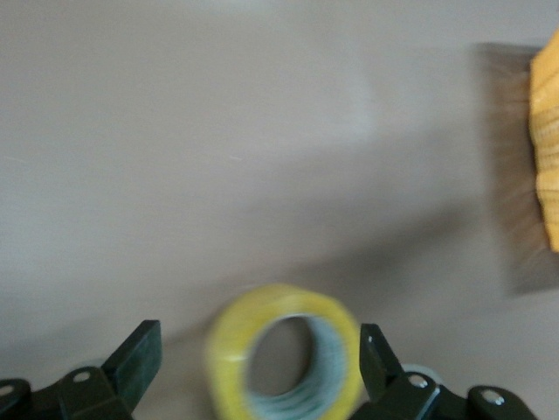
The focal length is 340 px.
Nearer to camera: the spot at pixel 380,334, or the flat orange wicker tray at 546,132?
The spot at pixel 380,334 sits closer.

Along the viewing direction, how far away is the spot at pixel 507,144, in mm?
Somewhere near 386 millimeters.

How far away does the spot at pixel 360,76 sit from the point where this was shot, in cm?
32.6 centimeters.

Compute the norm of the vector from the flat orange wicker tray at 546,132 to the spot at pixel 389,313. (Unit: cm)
Somewhere around 25.8 centimeters.

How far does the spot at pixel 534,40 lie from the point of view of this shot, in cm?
About 41.2 centimeters.

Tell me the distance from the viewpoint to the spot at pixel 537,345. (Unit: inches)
The depth is 14.8 inches.

